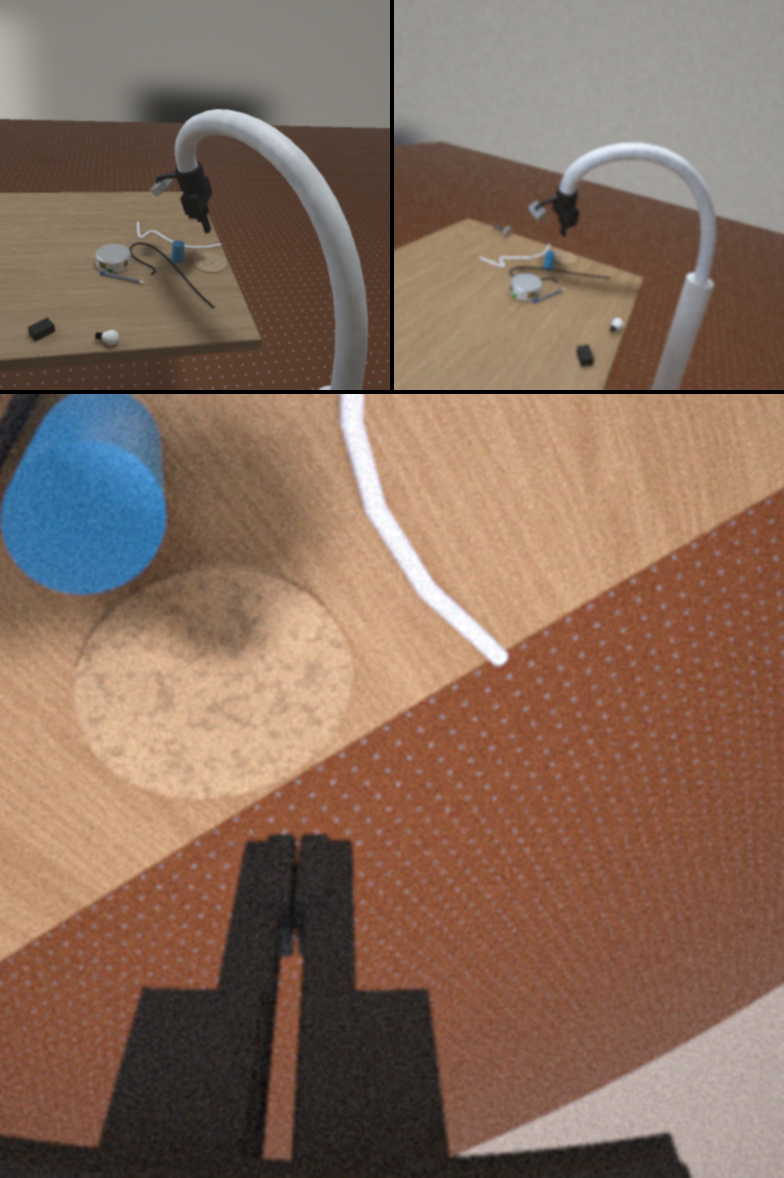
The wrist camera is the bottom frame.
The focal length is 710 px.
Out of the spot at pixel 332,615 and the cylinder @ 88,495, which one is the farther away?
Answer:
the spot at pixel 332,615
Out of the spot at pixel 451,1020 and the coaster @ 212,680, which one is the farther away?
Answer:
the spot at pixel 451,1020
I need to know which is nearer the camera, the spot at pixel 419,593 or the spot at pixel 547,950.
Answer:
the spot at pixel 419,593
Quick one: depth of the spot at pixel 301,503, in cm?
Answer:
18.1 cm
